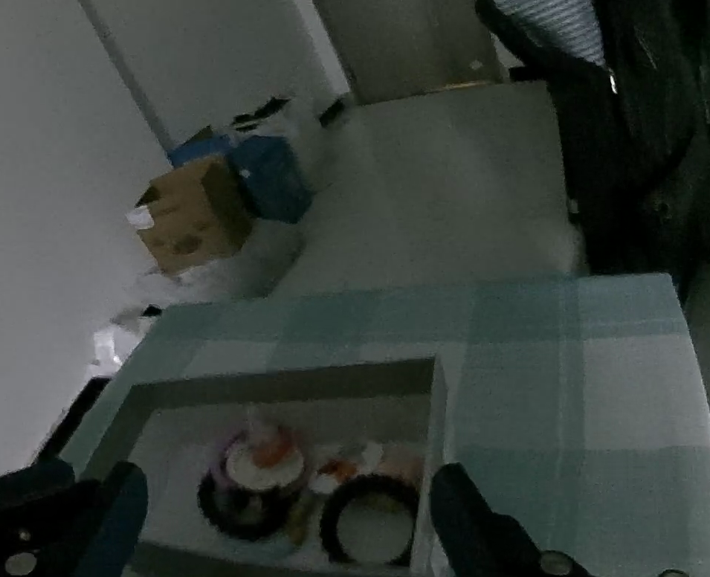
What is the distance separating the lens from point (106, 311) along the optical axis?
3.509 feet

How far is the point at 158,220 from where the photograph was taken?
3.555ft

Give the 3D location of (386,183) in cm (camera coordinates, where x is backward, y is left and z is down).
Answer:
(-149.8, -11.1, -34.9)

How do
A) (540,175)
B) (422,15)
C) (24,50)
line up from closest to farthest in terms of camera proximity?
(24,50) → (540,175) → (422,15)

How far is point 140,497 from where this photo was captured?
9.2 cm

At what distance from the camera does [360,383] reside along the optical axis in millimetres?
205

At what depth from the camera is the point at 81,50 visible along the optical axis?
38.56 inches

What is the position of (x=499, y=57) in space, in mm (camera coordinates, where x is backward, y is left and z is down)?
(-2026, -755, -1167)

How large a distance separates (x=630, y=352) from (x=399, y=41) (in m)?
2.310

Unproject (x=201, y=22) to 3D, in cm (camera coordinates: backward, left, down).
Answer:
(-143.9, 52.5, -101.4)

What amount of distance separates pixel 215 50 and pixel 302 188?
26.29 inches

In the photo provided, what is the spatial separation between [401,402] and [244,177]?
1.147 meters

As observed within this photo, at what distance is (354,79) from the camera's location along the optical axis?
2.339 meters

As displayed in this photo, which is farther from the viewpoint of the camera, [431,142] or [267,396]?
[431,142]

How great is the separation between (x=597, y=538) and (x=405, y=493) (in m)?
0.089

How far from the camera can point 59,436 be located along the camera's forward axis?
0.889 m

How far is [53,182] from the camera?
93.3 centimetres

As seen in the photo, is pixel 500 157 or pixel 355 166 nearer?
pixel 500 157

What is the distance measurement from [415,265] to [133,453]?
91.5 cm

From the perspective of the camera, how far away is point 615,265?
1.432 feet

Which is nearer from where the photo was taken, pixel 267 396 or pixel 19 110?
pixel 267 396

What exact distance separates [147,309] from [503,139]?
1.312m

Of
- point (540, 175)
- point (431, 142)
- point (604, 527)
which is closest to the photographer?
point (604, 527)
